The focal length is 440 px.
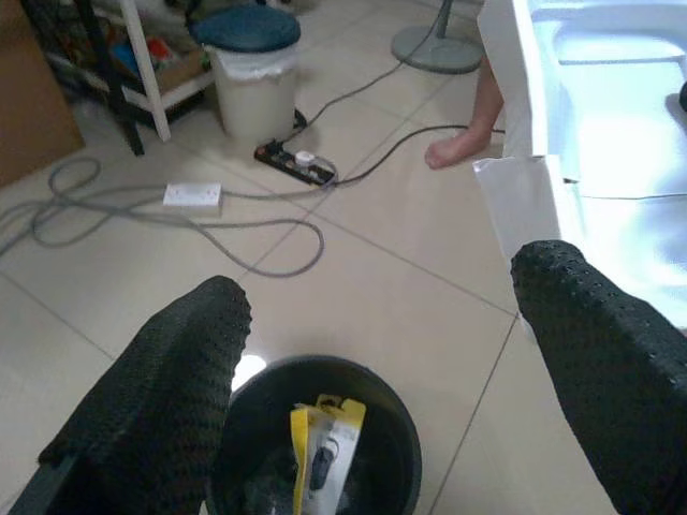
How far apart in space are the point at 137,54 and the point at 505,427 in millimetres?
1183

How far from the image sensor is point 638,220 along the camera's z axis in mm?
181

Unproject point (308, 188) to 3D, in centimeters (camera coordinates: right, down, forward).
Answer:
(-10.6, -18.3, 118.5)

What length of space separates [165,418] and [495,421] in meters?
0.877

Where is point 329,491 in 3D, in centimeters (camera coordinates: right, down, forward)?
(-2.6, 32.8, 60.1)

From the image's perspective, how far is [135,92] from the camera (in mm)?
1193

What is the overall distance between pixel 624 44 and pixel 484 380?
775 millimetres

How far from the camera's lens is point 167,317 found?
0.078 m

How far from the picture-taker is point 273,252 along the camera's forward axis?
1.031 m

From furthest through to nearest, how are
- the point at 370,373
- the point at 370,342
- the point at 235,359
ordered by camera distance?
1. the point at 370,342
2. the point at 370,373
3. the point at 235,359

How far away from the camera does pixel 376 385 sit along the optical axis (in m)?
0.591

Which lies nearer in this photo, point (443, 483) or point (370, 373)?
point (370, 373)

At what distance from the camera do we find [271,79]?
1.131 meters

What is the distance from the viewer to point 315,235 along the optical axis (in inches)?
42.48

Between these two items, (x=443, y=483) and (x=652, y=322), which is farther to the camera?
(x=443, y=483)

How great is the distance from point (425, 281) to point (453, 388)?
258 millimetres

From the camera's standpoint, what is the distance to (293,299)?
0.954 metres

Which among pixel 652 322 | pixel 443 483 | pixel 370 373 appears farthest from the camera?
pixel 443 483

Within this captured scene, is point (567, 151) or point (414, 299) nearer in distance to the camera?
point (567, 151)

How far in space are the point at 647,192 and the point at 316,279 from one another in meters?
0.838

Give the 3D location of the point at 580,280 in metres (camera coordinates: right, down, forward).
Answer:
(0.042, 0.005, 0.079)

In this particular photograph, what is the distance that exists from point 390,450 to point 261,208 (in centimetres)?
70.2

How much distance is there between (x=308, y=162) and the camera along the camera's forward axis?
1202 mm
